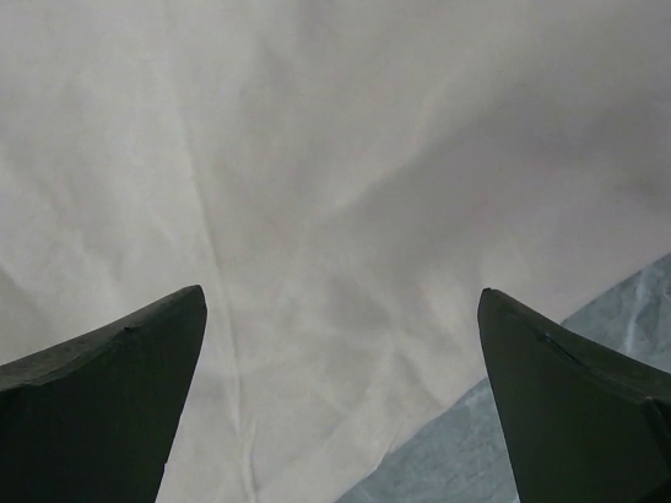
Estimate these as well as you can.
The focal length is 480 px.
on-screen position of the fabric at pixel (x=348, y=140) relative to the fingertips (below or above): above
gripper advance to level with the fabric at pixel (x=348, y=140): 8 cm
